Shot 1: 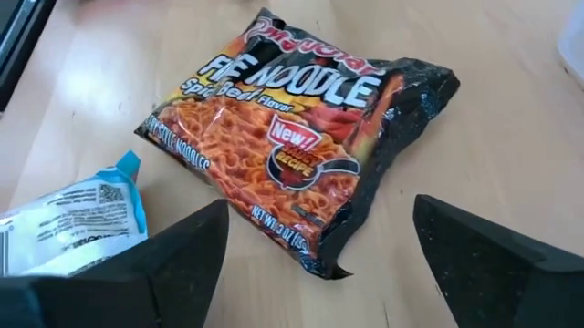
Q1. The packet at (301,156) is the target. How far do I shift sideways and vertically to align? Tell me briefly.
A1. 0.7cm to the left and 1.3cm up should do it.

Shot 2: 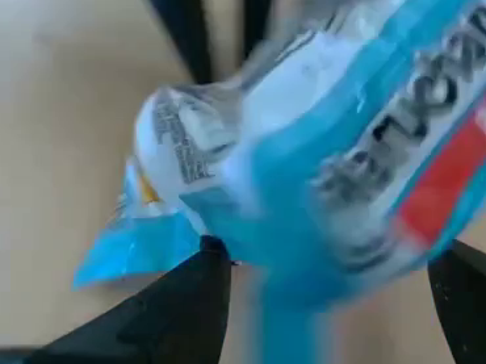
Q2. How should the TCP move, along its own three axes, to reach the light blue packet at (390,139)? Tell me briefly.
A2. You'd move 0.9cm to the right, 3.7cm up and 1.9cm back.

